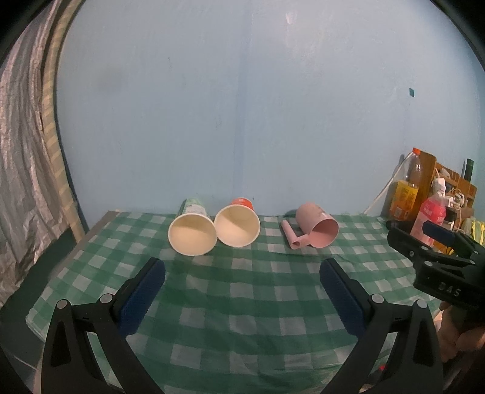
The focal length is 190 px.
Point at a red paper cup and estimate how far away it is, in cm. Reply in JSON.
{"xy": [238, 224], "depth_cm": 39.8}
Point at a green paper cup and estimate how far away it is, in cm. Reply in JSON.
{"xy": [192, 233], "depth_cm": 35.4}
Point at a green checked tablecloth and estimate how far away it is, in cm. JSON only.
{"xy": [249, 303], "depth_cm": 24.5}
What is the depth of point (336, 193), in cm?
48.7
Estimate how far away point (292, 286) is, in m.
0.277
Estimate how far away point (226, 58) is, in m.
0.321
